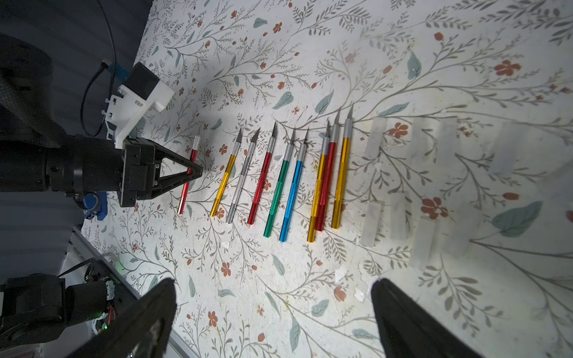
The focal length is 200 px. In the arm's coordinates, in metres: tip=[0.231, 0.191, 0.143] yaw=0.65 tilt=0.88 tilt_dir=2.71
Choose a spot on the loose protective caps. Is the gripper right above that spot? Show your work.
Loose protective caps: pixel (370, 223)
Spot straight below the gripper: (342, 263)
Error right in the image ≈ 0.031 m
Error up in the image ≈ 0.037 m
Image right, in the arm's axes = (cos(yaw), sin(yaw)) = (cos(0.65), sin(0.65)) = (0.796, 0.605)
Image up, in the arm's axes = (-sin(yaw), cos(yaw)) = (-0.605, 0.796)
Move = error right * image right + error up * image up = 0.031 * (0.796, 0.605) + 0.037 * (-0.605, 0.796) = (0.002, 0.048) m
Goal = tip + move = (0.231, 0.191) + (0.002, 0.048) = (0.233, 0.239) m
Length of the move = sqrt(0.002^2 + 0.048^2) = 0.048 m
Lined up (within 0.02 m)? 0.048 >= 0.02, so no
